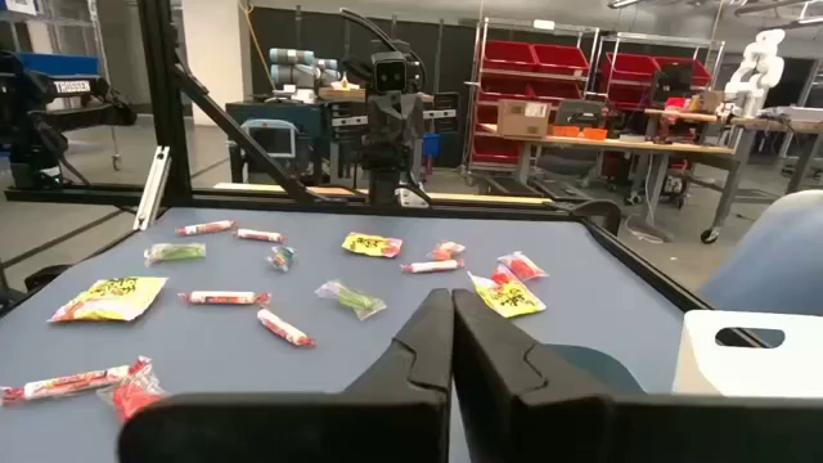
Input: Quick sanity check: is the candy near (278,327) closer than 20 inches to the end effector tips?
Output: Yes
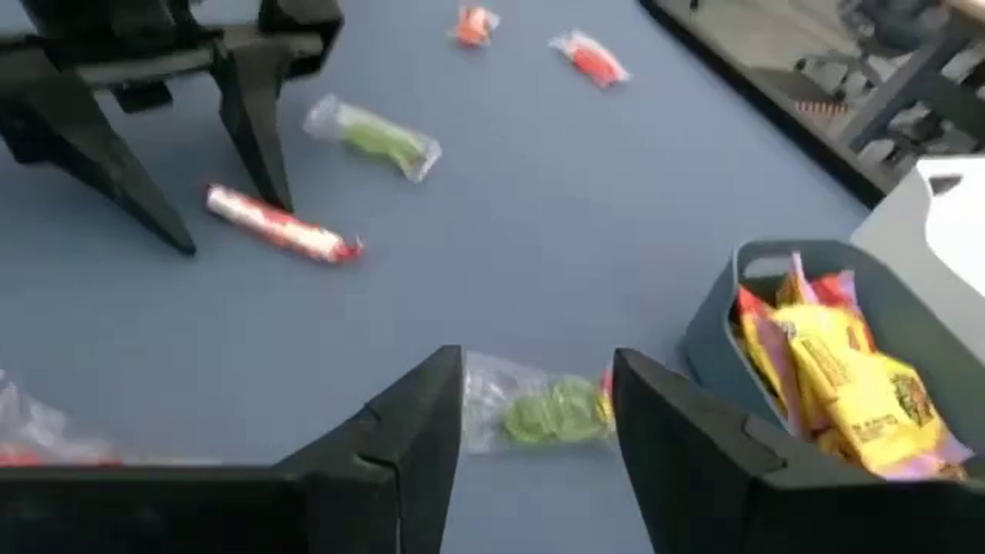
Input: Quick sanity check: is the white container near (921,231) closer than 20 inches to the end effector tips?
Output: Yes
